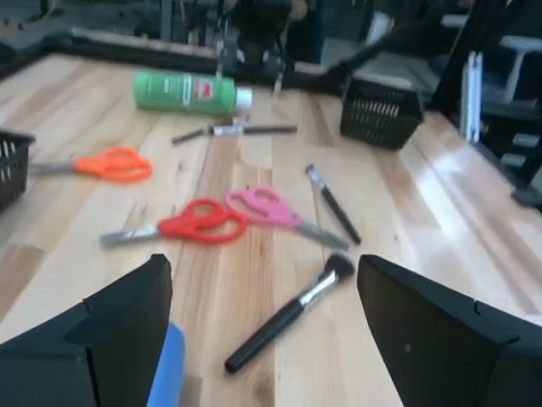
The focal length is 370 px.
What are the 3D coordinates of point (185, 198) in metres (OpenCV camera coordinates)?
(-0.084, -0.005, 0.354)

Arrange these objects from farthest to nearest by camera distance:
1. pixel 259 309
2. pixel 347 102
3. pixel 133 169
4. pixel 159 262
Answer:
pixel 347 102 → pixel 133 169 → pixel 259 309 → pixel 159 262

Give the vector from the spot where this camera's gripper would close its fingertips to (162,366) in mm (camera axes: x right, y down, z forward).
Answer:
(-53, 59, 61)

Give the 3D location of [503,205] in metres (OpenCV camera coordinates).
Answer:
(0.273, 0.002, 0.455)

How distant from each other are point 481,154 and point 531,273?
0.265m

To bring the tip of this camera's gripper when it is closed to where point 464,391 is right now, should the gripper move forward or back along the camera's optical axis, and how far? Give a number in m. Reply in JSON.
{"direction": "back", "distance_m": 0.042}

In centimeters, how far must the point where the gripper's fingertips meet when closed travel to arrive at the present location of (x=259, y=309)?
16.4

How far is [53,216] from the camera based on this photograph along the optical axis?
0.297 m

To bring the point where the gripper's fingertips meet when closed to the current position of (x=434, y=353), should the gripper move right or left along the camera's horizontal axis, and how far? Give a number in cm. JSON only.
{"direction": "right", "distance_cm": 3.2}

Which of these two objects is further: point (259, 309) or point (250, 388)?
point (259, 309)

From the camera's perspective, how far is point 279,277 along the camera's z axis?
292 millimetres

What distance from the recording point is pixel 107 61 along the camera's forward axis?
631 millimetres

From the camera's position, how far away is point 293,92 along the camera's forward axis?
65.5 centimetres

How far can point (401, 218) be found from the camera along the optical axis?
0.392 m

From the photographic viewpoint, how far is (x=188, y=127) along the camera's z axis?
1.566ft

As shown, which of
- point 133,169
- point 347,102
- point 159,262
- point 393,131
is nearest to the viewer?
point 159,262

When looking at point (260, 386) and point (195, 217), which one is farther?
point (195, 217)

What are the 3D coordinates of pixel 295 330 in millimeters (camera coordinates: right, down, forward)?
(16, 88, 254)

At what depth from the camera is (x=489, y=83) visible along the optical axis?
2.353m

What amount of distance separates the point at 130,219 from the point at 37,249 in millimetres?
76

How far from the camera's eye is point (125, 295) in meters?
0.074

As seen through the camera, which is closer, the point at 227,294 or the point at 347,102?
the point at 227,294

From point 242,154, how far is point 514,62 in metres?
2.451

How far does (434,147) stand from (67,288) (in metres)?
0.518

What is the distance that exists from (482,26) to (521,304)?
48.4 cm

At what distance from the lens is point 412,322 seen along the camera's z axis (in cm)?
8.3

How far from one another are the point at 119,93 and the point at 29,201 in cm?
27.6
